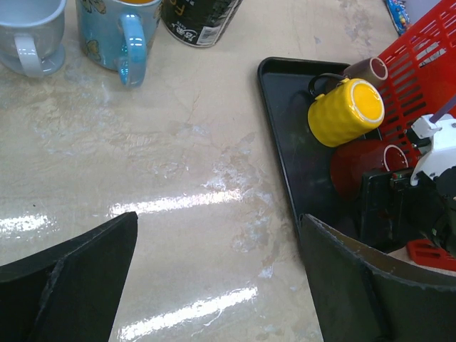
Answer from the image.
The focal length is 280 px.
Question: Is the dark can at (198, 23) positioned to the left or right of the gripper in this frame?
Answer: Left.

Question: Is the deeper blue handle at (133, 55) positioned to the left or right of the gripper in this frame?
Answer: Left.

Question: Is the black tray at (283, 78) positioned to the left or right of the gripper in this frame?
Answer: Right.

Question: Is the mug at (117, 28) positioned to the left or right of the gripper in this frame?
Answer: Left.

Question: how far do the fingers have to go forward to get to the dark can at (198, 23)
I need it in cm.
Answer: 30.8 centimetres.

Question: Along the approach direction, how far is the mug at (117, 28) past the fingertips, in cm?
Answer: 21.0 centimetres.

